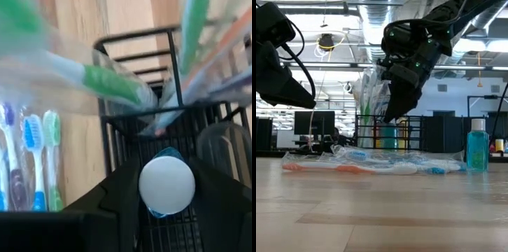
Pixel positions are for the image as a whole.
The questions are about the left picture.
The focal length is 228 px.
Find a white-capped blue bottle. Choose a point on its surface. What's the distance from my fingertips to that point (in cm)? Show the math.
Where the fingertips would meet: at (165, 165), depth ≈ 10.9 cm
White-capped blue bottle: at (167, 185), depth ≈ 8.4 cm
Ahead = object depth - fingertip depth = 8.4 - 10.9 = -2.5 cm
Right of the fingertips ≈ -0.1 cm
Down from the fingertips ≈ 0.3 cm
Total distance = √(ahead² + right² + down²) = √((-2.5)² + (-0.1)² + 0.3²) = 2.5 cm
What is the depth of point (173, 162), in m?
0.085
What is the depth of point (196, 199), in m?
0.092
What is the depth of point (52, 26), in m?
0.229
